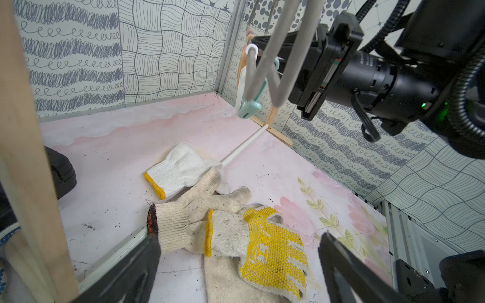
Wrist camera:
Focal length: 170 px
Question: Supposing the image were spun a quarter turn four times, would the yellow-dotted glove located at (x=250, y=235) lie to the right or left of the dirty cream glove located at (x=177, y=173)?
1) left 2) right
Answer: 2

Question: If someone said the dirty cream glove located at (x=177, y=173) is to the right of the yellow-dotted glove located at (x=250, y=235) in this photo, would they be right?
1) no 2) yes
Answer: 1

